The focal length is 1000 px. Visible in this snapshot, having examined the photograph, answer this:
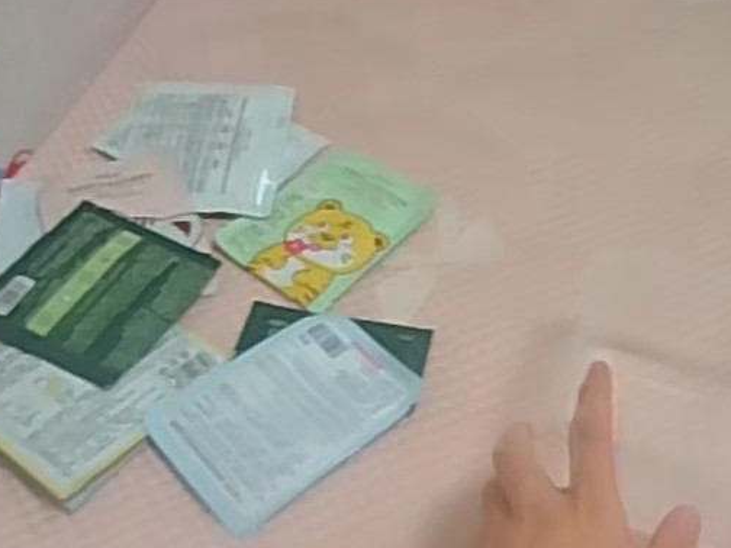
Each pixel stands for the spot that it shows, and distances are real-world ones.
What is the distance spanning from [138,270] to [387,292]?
17.6 centimetres

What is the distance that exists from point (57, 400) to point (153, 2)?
47.9 centimetres

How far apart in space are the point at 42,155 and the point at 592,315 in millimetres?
449

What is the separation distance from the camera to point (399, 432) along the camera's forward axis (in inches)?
24.77

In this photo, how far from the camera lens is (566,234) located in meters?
0.75

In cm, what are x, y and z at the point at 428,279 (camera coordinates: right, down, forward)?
(4.6, 0.4, 72.6)

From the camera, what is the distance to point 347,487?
0.60m

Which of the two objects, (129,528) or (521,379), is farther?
(521,379)

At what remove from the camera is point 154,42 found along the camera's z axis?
92.8 cm

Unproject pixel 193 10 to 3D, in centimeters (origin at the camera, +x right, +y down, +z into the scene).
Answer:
(-16.7, -25.6, 97.7)

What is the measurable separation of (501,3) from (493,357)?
45.5 centimetres

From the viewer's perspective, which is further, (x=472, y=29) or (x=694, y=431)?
(x=472, y=29)

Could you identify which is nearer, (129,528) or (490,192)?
(129,528)

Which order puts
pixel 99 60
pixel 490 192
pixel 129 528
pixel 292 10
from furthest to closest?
pixel 292 10, pixel 99 60, pixel 490 192, pixel 129 528

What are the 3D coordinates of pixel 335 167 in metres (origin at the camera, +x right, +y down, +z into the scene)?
(-0.024, -0.085, 0.794)

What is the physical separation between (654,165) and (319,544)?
1.394ft

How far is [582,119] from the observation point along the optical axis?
0.86 meters

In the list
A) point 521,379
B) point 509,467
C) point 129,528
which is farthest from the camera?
point 521,379

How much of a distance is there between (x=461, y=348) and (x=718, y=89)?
38.6cm

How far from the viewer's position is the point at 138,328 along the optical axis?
2.221ft

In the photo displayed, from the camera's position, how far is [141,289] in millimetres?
698

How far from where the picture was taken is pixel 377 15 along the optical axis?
38.75 inches

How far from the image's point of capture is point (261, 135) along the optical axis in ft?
2.67
